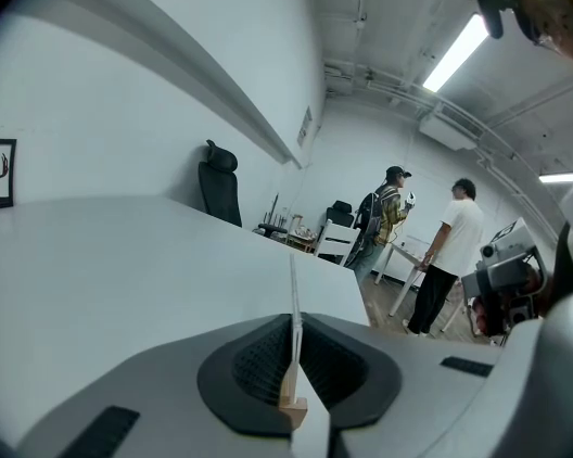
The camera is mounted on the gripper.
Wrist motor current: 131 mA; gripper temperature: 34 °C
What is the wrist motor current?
The wrist motor current is 131 mA.

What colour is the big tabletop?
White

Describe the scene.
A wide-angle, tilted view shows a large white table in a room with white walls and bright ceiling lights. Dark gripper fingers are at the bottom, and there are chairs beyond the table. Two people stand near another table in the background, one wearing a cap and a backpack.

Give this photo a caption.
A gripper's view across a white tabletop, with two people standing in the background of a white-walled room.

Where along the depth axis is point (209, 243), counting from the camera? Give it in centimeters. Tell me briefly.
The camera is separated from point (209, 243) by 42.2 cm.

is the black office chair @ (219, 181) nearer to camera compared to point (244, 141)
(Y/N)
Y

